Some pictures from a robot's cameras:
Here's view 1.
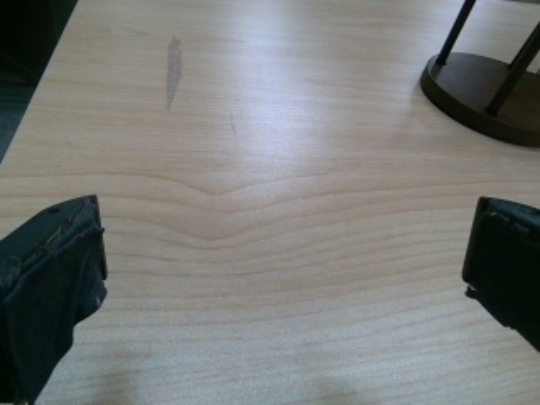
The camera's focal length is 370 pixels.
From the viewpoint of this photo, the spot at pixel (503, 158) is 226 mm away.
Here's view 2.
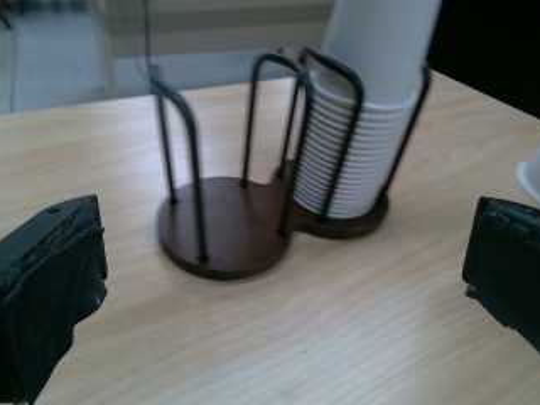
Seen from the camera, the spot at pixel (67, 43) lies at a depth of 2347 mm.
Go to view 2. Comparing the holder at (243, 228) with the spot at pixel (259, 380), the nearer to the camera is the spot at pixel (259, 380).
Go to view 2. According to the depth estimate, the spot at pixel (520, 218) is 78 mm from the camera.
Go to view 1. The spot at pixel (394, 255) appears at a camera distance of 156 mm.
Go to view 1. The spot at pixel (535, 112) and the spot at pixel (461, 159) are 82 mm apart.
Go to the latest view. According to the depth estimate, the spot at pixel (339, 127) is 252 mm from the camera.
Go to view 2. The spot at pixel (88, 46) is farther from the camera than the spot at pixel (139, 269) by 2107 mm.
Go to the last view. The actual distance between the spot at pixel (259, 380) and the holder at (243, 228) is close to 111 mm.
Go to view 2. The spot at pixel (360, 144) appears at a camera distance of 258 mm.
